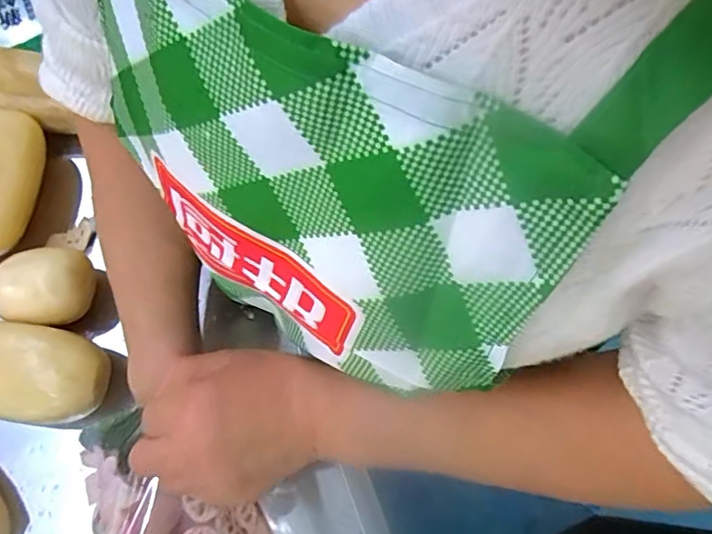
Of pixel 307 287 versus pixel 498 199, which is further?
pixel 307 287

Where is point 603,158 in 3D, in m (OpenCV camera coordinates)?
(0.065, -0.029, 0.158)

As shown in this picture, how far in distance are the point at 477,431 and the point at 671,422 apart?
88 millimetres

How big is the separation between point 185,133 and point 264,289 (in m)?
0.085

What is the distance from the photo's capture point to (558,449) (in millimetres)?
290

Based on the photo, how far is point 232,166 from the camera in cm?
22.9

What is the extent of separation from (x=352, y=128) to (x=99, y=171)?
0.897 ft

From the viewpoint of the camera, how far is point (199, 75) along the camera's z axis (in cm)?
20.2

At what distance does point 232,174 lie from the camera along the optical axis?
0.767 ft

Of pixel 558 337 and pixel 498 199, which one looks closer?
pixel 498 199

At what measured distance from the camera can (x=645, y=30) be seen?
0.471ft

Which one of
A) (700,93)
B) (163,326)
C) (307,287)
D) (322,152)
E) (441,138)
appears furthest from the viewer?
(163,326)

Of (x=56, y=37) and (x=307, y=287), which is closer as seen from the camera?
(x=307, y=287)

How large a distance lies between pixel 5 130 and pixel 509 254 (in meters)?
0.491

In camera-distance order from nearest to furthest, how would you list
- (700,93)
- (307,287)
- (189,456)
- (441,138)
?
(700,93)
(441,138)
(307,287)
(189,456)

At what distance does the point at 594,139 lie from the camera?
158 millimetres

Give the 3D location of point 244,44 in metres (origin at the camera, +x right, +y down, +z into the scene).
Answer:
(-0.035, -0.070, 0.181)

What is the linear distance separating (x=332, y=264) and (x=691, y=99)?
13.5 centimetres

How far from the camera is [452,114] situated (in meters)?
0.171

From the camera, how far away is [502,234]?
0.624 feet

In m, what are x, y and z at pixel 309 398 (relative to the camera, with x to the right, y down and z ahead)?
(-0.026, 0.072, 0.319)

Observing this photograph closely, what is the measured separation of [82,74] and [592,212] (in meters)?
0.292

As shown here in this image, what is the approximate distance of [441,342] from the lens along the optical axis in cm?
23.3
